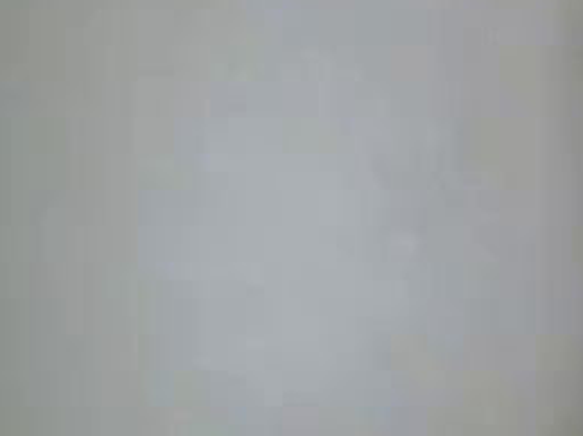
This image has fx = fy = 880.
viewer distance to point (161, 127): 61 cm
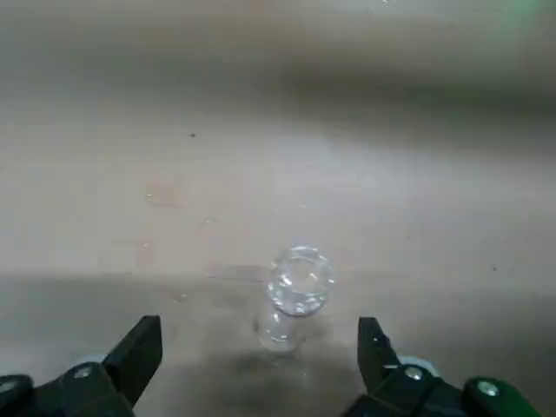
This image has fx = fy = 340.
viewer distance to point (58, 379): 10 cm
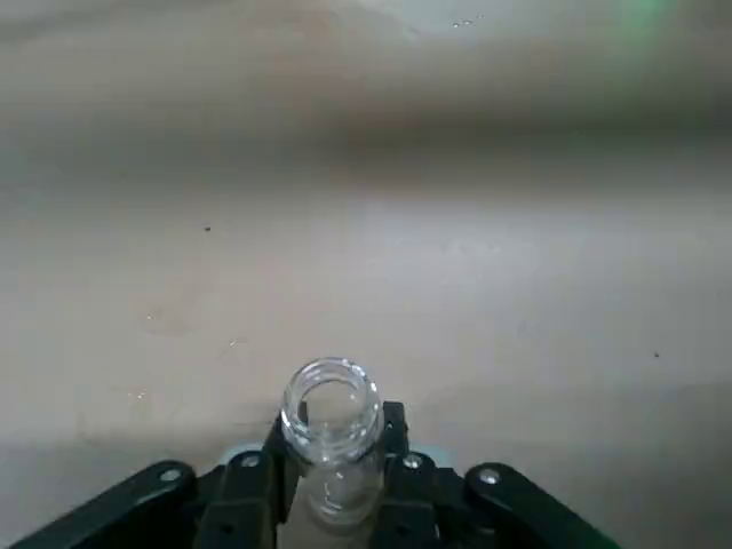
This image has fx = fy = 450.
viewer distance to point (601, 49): 39 cm
